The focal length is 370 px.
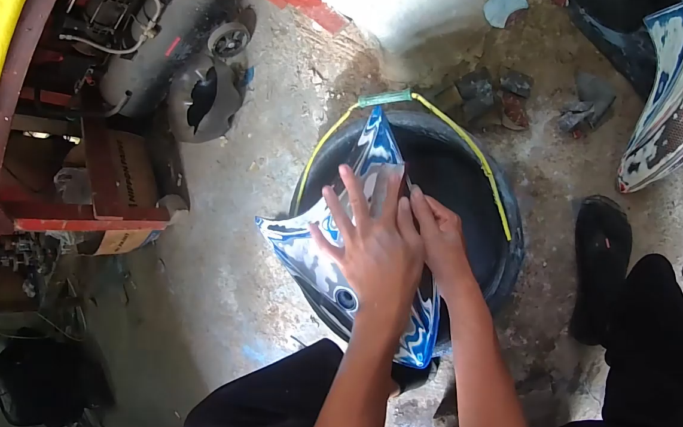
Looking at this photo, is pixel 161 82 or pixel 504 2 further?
pixel 161 82

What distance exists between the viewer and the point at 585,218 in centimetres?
53.1

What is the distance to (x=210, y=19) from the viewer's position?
0.796m

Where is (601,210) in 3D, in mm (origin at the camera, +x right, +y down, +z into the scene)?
(440, 4, 513)

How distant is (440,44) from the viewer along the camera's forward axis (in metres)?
0.653

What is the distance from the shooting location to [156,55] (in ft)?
2.641

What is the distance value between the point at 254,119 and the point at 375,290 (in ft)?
2.287

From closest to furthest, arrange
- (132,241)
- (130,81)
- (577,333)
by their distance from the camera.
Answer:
(577,333) → (130,81) → (132,241)

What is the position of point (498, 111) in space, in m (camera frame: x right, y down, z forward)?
(0.291, -0.185, 0.620)

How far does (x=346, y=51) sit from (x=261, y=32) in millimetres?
294

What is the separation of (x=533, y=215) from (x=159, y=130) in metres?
1.149

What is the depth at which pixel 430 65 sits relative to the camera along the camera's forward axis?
26.62 inches

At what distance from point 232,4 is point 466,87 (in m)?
0.646

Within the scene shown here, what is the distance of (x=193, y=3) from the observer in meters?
0.734

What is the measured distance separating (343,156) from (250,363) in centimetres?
75.7

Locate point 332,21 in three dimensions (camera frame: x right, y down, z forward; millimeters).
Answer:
(-20, -388, 676)

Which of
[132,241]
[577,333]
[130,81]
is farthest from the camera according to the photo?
[132,241]

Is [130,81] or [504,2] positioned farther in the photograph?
[130,81]

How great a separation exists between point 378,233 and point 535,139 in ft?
1.348

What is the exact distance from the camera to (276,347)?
92.9 centimetres

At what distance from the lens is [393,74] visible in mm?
716

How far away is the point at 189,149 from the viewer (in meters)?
1.054
